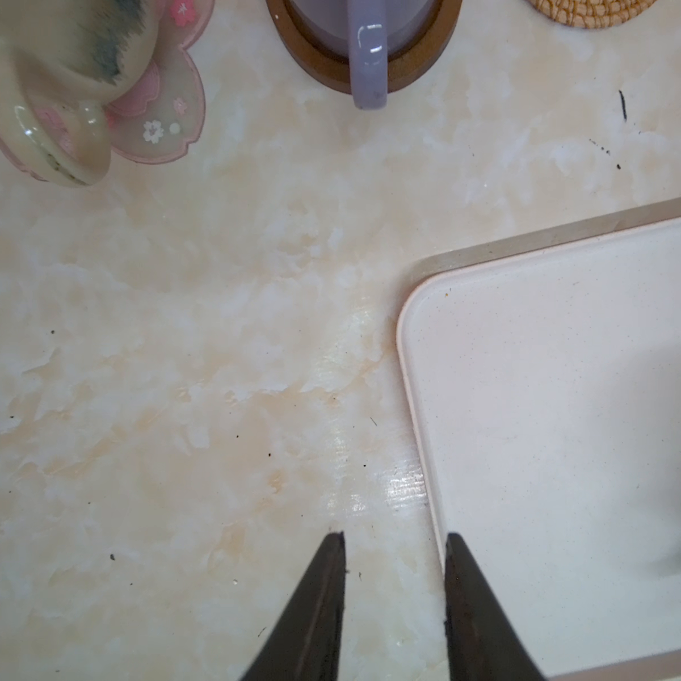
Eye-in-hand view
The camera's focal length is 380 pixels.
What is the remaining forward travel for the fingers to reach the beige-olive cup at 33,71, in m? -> 0.119
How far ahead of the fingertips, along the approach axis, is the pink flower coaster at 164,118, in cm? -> 18.7
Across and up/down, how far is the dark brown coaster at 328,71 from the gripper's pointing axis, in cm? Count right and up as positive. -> [-3.2, 11.4]
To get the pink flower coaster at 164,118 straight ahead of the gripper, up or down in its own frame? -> up
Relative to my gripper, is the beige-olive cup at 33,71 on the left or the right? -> left
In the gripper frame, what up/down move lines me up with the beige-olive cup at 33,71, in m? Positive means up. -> 0.107
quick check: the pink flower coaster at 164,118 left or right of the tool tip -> left
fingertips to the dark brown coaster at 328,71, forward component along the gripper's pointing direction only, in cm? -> 18.5
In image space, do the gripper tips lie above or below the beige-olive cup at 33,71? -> below
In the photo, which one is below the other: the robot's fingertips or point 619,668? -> point 619,668
